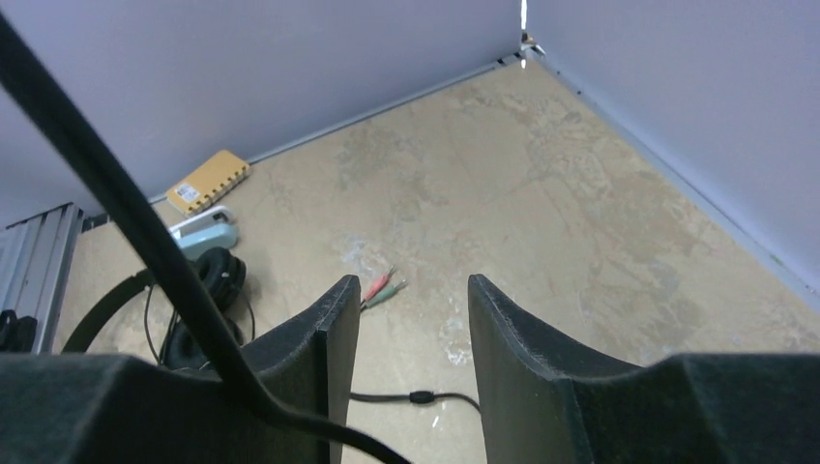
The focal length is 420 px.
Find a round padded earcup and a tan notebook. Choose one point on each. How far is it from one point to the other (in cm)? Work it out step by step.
Round padded earcup: pixel (183, 355), depth ≈ 39.3 cm
Tan notebook: pixel (209, 183), depth ≈ 57.7 cm
Difference in the image plane ≈ 19.8 cm
Depth difference = 57.7 - 39.3 = 18.4 cm
Straight-line distance = √(difference in the image plane² + depth difference²) = √(19.8² + 18.4²) = 27.0 cm
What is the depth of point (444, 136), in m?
0.557
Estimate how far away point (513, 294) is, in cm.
40.5
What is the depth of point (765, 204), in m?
0.383
